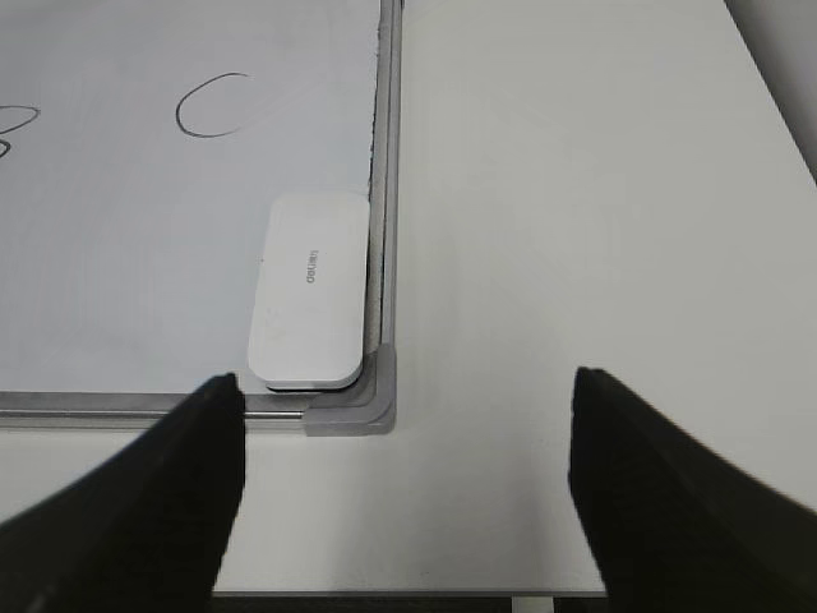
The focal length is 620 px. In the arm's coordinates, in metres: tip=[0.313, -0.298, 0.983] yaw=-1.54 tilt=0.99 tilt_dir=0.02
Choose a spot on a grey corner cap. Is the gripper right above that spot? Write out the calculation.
Grey corner cap: at (372, 397)
Where the gripper would land: (392, 572)
Offset right in the picture ~ -0.010 m
Offset up in the picture ~ 0.081 m
Picture right, in the arm's axes = (cos(yaw), sin(yaw)) = (cos(-1.54), sin(-1.54)) = (0.031, -1.000)
Picture up, in the arm's axes = (-sin(yaw), cos(yaw)) = (1.000, 0.031)
Move = offset right * picture right + offset up * picture up = -0.010 * (0.031, -1.000) + 0.081 * (1.000, 0.031) = (0.081, 0.013) m
Goal = tip + move = (0.313, -0.298) + (0.081, 0.013) = (0.394, -0.285) m
Distance to move = sqrt(0.081**2 + 0.013**2) = 0.082 m
Lined up (within 0.02 m)? 0.082 >= 0.02, so no
